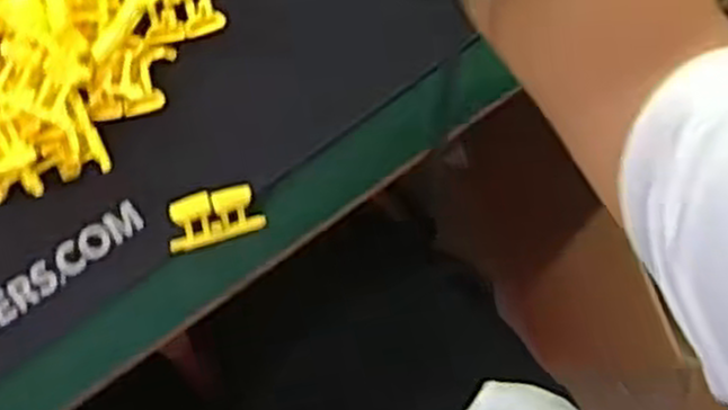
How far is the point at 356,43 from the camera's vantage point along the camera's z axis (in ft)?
1.479

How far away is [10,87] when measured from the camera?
1.241 feet

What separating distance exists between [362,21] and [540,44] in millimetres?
151

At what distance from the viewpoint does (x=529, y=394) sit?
555 millimetres

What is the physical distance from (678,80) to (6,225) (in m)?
0.294

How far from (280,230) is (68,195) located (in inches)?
4.38

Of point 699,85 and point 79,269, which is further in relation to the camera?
point 79,269

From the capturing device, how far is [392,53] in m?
0.447

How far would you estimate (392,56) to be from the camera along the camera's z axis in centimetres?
44.8

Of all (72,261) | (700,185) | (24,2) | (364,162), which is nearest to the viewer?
(700,185)

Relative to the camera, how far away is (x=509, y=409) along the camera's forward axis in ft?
1.773

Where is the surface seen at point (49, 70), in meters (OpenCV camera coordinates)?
(-0.136, -0.058, 0.378)

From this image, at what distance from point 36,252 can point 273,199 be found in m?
0.119

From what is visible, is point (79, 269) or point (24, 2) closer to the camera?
point (24, 2)

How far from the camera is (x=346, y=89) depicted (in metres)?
0.458

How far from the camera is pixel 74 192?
408 millimetres

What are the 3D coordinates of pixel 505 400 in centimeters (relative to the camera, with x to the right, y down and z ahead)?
(8.4, 11.6, 54.2)

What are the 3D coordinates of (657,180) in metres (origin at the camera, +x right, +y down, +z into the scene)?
(0.097, -0.008, 0.298)

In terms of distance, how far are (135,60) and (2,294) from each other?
0.125 metres

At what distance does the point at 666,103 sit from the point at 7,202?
284 millimetres

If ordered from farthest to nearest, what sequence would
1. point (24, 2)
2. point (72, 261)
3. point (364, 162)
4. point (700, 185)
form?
point (364, 162) → point (72, 261) → point (24, 2) → point (700, 185)

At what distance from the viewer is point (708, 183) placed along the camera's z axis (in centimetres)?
27.9

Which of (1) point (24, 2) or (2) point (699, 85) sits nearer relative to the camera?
(2) point (699, 85)
